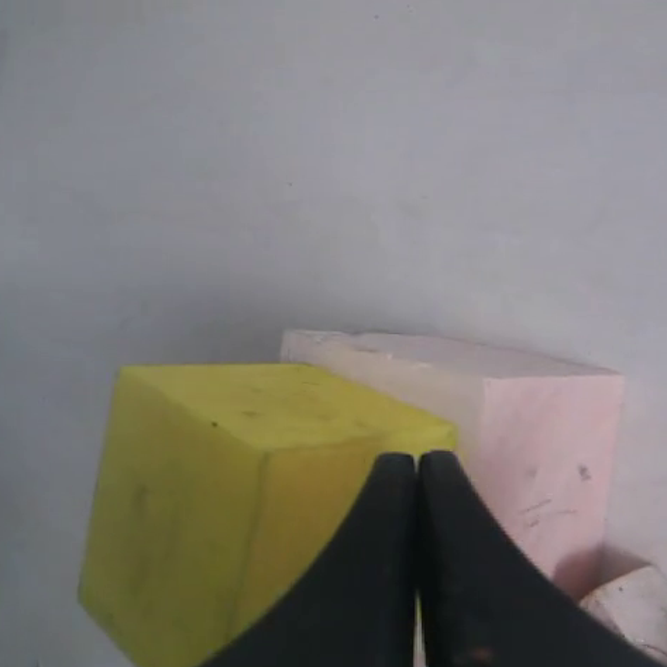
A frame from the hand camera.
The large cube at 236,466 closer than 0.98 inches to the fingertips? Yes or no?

no

